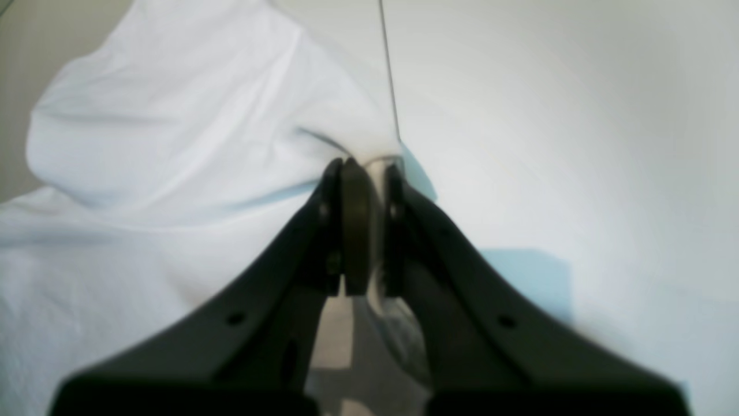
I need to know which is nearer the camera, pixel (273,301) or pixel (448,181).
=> Pixel (273,301) is the nearer one.
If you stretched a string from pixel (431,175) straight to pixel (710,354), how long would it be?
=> My estimate is 0.117 metres.
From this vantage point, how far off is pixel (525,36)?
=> I'd estimate 0.132 metres.
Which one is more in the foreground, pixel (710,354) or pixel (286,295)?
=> That's pixel (286,295).
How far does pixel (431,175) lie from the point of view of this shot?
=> Looks like 0.142 metres.
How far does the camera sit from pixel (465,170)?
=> Close to 0.137 metres.
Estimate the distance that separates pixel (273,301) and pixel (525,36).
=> Estimated: 0.142 metres.
